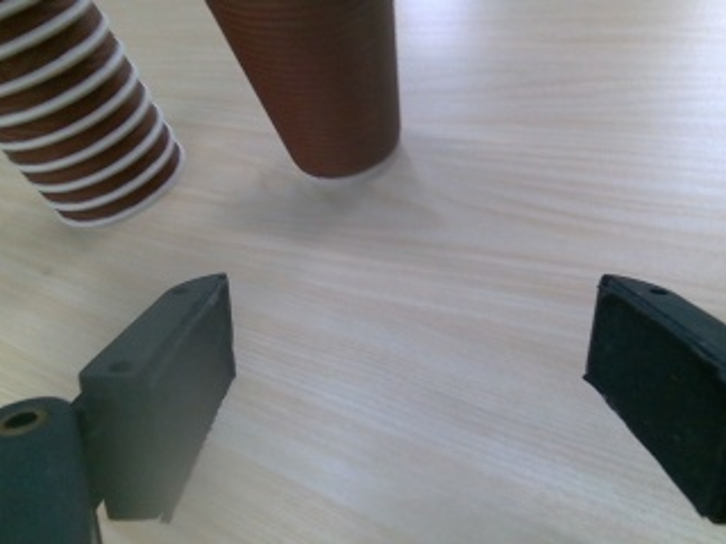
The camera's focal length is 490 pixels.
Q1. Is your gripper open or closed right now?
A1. Open

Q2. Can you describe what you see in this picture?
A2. Two brown cups, one of them with white stripes, stand on a pale wooden surface beyond the two dark jaws of my gripper.

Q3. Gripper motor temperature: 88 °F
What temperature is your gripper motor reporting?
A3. My gripper motor is reporting 88 °F.

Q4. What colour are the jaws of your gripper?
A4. Dark grey to black

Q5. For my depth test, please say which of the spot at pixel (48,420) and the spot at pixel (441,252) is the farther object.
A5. That would be the spot at pixel (441,252).

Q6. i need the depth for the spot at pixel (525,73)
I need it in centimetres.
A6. Approximately 29.8 cm.

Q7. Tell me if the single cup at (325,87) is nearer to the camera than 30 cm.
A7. yes

